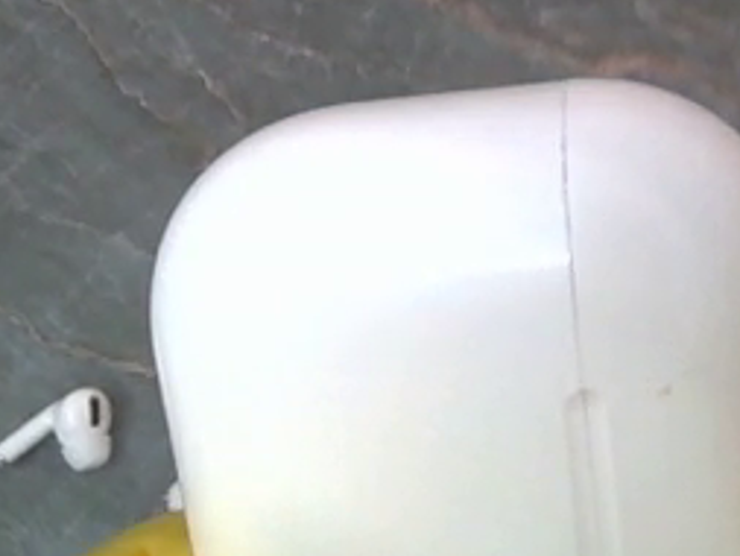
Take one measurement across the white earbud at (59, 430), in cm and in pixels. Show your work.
Physical size ≈ 2.7 cm
Edge pixels: (16, 430), (109, 430)
Size in the image = 109 - 16 = 93 px
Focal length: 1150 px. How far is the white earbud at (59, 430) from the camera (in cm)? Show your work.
Depth = focal length * physical size / size in the image = 1150 * 2.7 / 93 = 33.4 cm
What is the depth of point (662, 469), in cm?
7.0
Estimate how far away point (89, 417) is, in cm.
31.7
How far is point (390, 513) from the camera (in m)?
0.071
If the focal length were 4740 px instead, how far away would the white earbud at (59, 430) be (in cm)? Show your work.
Depth = focal length * physical size / size in the image = 4740 * 2.7 / 93 = 137.6 cm
